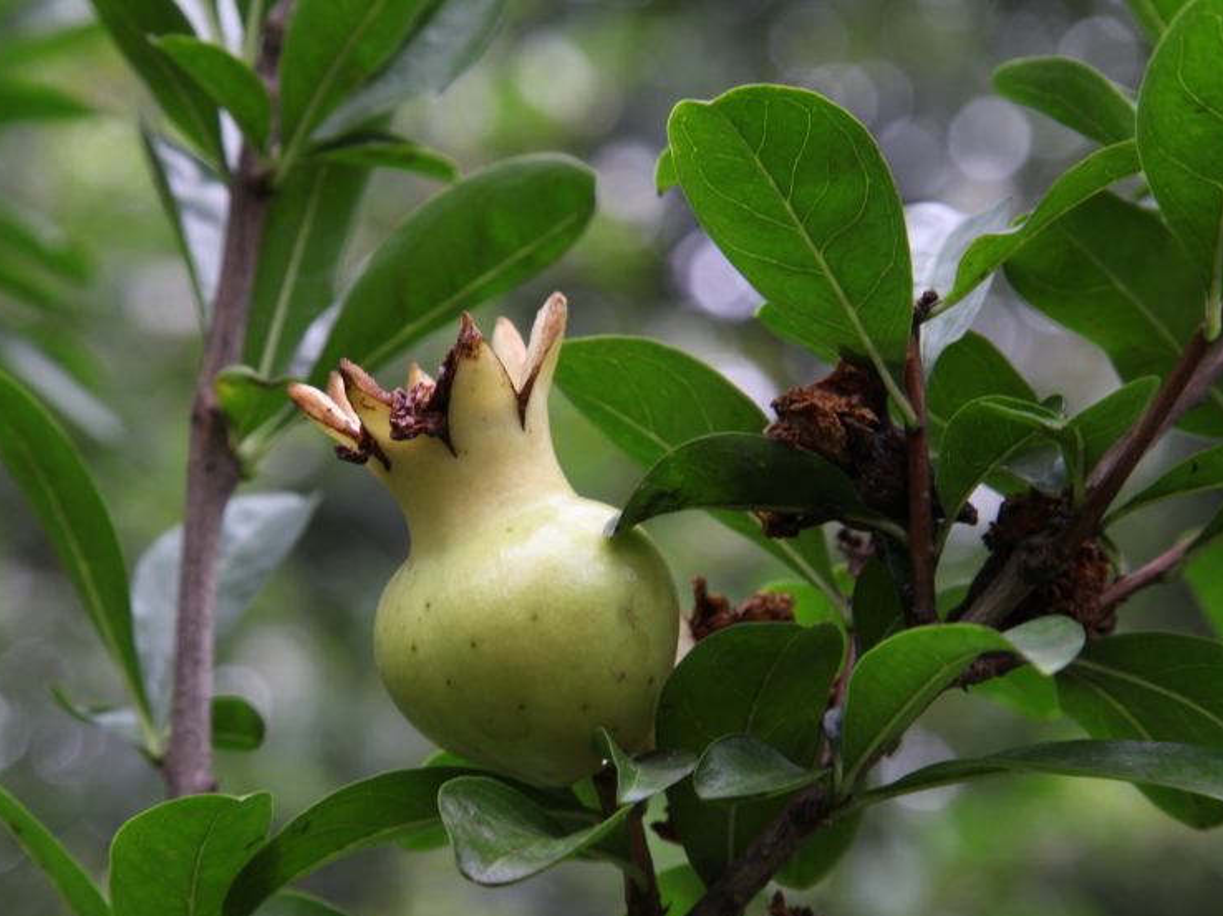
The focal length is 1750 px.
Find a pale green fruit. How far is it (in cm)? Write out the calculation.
Location: (504, 564)
Opposite edges: (416, 366), (582, 777)
Size in pixels = sqrt((582 - 416)^2 + (777 - 366)^2) = 443 px
True size: about 6.0 cm
Distance = focal length * true size / size in pixels = 1750 * 6.0 / 443 = 23.7 cm
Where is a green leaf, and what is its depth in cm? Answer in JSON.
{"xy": [1135, 771], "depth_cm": 22.5}
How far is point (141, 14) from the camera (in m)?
0.322
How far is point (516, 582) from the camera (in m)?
0.231
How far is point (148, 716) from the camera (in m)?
0.310
